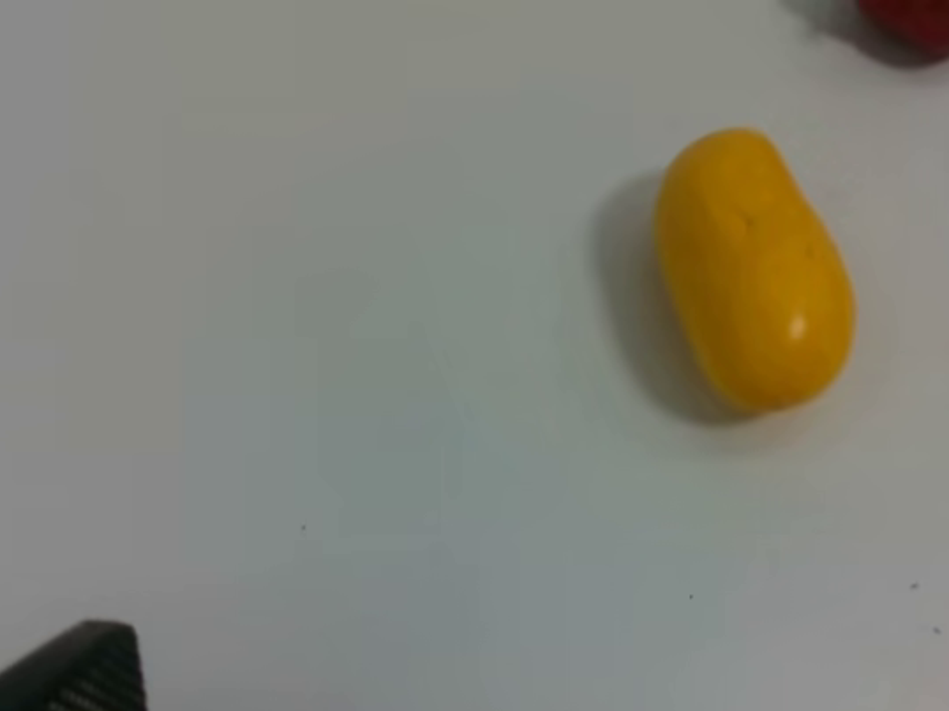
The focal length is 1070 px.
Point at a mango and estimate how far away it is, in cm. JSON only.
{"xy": [757, 281], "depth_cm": 35.8}
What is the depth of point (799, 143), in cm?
46.4
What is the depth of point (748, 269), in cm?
35.9
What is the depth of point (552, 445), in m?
0.387
